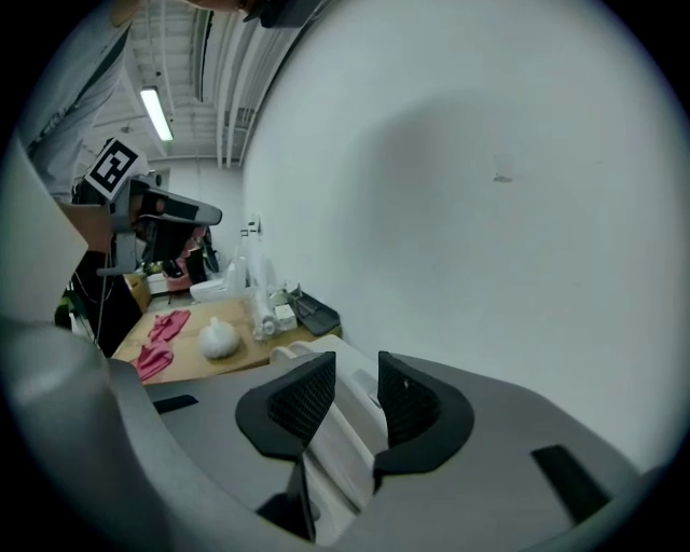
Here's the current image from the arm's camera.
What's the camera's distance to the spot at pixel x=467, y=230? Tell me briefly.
8.5 inches, roughly.

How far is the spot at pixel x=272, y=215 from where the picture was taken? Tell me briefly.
Roughly 40.2 inches.

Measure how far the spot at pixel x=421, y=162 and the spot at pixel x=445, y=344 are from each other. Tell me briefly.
Just about 13.2 inches.

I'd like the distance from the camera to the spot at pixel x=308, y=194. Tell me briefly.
About 23.0 inches from the camera.

